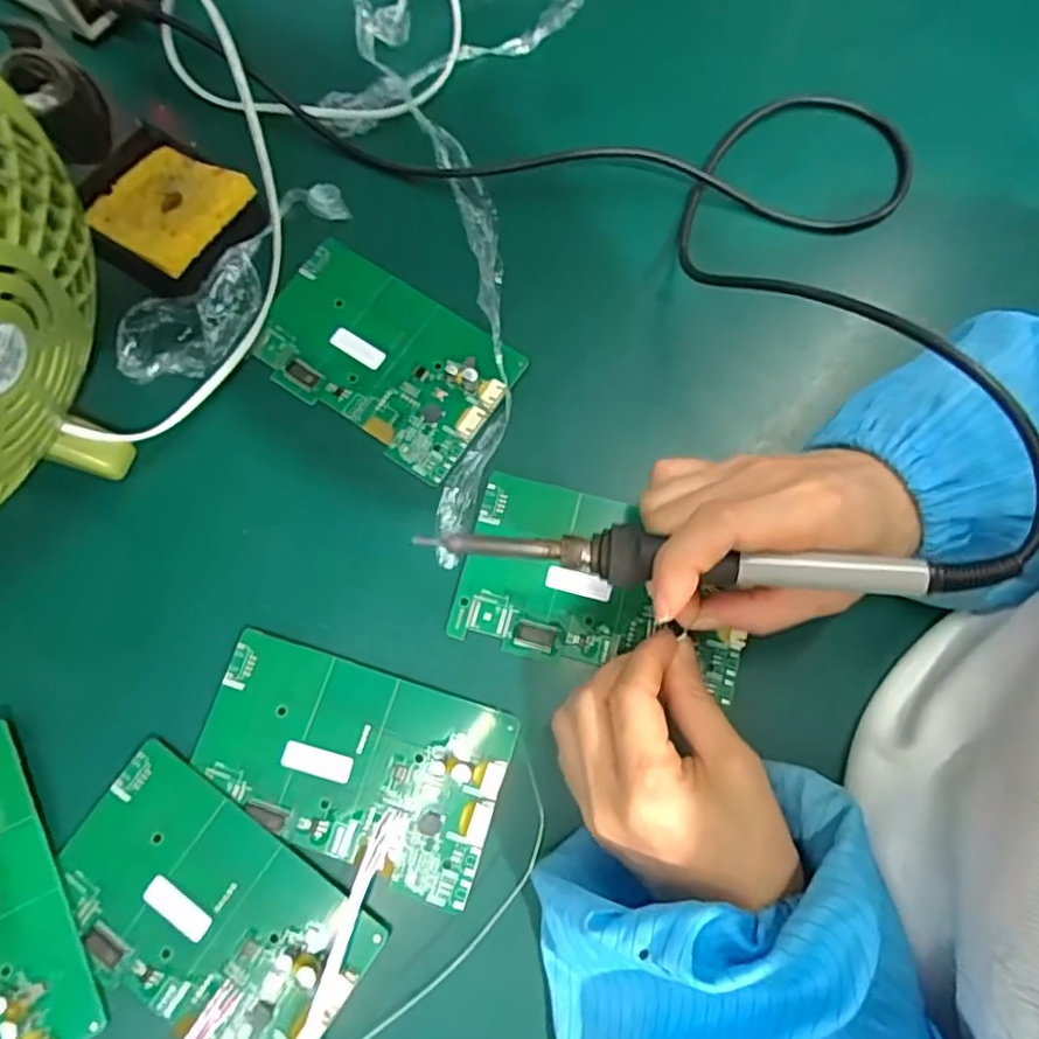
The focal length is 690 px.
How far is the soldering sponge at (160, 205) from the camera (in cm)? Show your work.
Endpoints: (241, 172), (151, 266)
True span ≈ 6.7 cm
Apparent span = √((241 − 151)² + (266 − 172)²) = 130 px
Distance = focal length × true span ÷ apparent span = 690 × 6.7 ÷ 130 = 35.6 cm
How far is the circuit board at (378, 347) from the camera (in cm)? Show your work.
Endpoints: (281, 293), (482, 427)
True span ≈ 12.4 cm
Apparent span = √((482 − 281)² + (427 − 293)²) = 242 px
Distance = focal length × true span ÷ apparent span = 690 × 12.4 ÷ 242 = 35.4 cm
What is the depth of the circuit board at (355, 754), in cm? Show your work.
Endpoints: (207, 716), (492, 816)
True span ≈ 13.1 cm
Apparent span = √((492 − 207)² + (816 − 716)²) = 302 px
Distance = focal length × true span ÷ apparent span = 690 × 13.1 ÷ 302 = 29.9 cm
